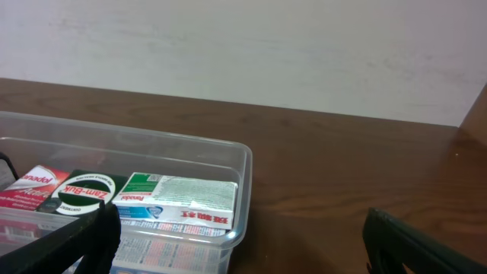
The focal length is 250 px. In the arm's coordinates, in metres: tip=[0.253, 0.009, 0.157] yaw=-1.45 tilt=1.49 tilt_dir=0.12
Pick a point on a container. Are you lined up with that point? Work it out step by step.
Container: pixel (68, 144)
Where the gripper would land if lowered vertically: below the picture
Error right in the picture ≈ -0.204 m
Error up in the picture ≈ 0.183 m
Picture right, in the arm's axes = (cos(yaw), sin(yaw)) = (cos(-1.45), sin(-1.45)) = (0.121, -0.993)
Picture up, in the arm's axes = (-sin(yaw), cos(yaw)) = (0.993, 0.121)
Move = error right × picture right + error up × picture up = -0.204 × (0.121, -0.993) + 0.183 × (0.993, 0.121) = (0.157, 0.225) m
Goal = tip + move = (0.253, 0.009) + (0.157, 0.225) = (0.410, 0.234) m
Length of the move = √(0.157² + 0.225²) = 0.274 m
Lined up (within 0.02 m)? 0.274 ≥ 0.02, so no
